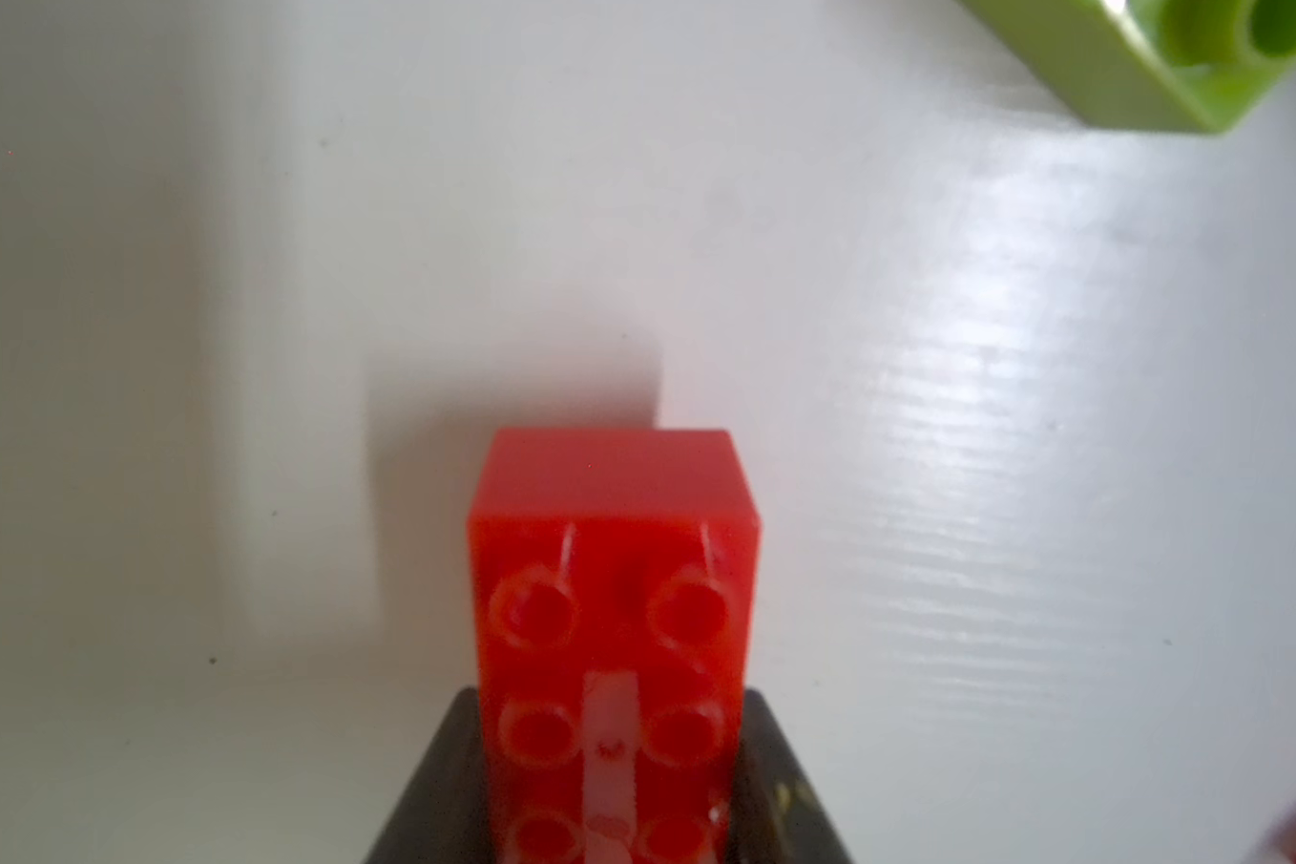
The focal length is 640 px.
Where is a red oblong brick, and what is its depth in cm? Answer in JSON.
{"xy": [614, 524], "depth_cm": 6.7}
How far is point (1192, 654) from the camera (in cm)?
11.0
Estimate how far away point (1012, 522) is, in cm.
10.3
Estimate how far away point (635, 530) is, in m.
0.067
